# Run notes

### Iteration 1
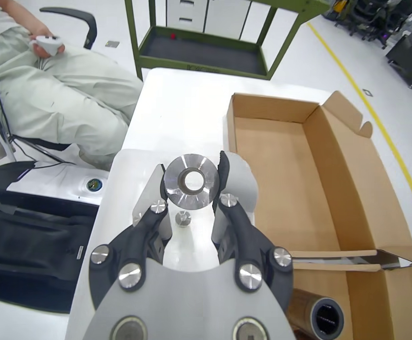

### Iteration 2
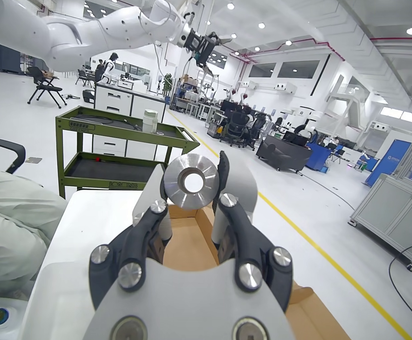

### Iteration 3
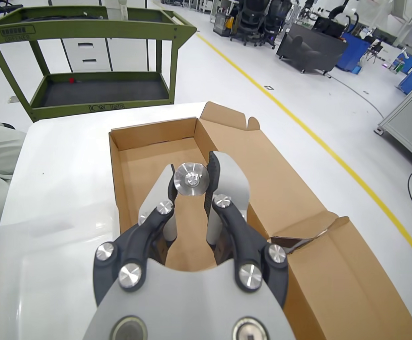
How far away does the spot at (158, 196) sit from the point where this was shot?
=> I'd say 9.7 cm.
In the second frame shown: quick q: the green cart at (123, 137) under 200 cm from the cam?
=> Yes
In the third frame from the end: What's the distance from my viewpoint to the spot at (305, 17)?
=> I'd estimate 54.3 cm.
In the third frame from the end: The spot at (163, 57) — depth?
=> Depth: 78.3 cm.
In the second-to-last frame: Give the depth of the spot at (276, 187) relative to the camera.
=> Depth: 273.3 cm.
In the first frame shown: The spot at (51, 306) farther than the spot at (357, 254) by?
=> Roughly 15.6 cm farther from the camera.
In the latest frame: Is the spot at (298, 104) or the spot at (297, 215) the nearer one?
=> The closer one is the spot at (297, 215).
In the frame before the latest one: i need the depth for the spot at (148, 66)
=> 585.0 cm, roughly.
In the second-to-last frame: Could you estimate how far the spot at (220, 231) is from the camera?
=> Roughly 9.1 cm from the viewpoint.
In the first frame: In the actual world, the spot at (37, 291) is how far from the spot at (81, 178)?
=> Just about 35.4 cm.
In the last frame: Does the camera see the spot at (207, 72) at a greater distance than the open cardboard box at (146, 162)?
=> Yes
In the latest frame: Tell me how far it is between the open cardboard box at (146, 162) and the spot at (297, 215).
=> Roughly 36.2 cm in a straight line.
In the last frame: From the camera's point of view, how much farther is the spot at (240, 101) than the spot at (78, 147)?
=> The spot at (240, 101) is 143.1 cm farther back.
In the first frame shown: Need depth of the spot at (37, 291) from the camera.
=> Estimated at 40.8 cm.
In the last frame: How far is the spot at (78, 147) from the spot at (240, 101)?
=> 175.3 cm
